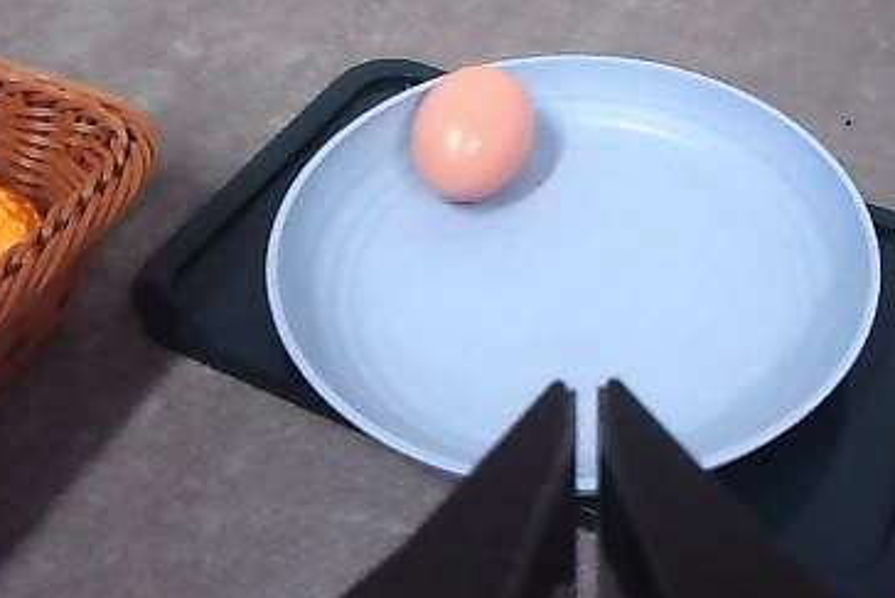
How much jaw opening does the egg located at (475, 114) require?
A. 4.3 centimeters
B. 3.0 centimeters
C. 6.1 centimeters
A
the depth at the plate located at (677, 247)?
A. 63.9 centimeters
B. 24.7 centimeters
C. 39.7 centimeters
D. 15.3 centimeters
C
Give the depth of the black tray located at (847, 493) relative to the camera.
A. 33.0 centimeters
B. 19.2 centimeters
A
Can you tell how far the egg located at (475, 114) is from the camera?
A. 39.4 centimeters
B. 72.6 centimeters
A
